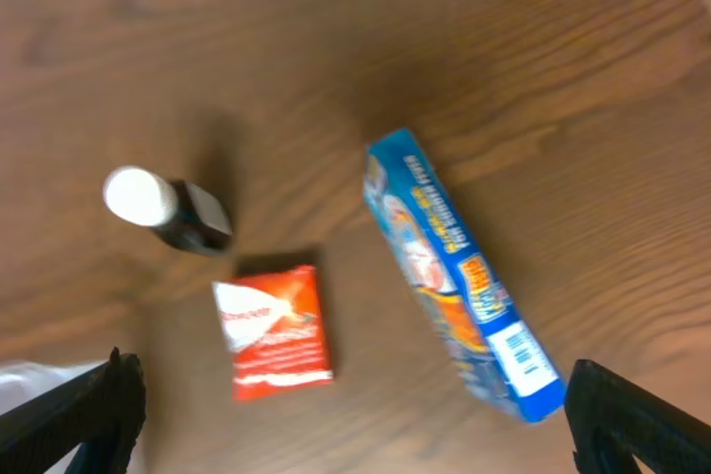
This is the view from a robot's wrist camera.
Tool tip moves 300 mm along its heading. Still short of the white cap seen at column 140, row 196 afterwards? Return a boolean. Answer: false
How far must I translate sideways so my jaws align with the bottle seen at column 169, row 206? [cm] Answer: 11.1 cm left or so.
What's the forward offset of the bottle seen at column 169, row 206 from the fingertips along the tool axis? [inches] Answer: Roughly 6.5 in ahead of the tips.
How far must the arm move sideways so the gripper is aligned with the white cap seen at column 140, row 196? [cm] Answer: Looks like 12.2 cm left.
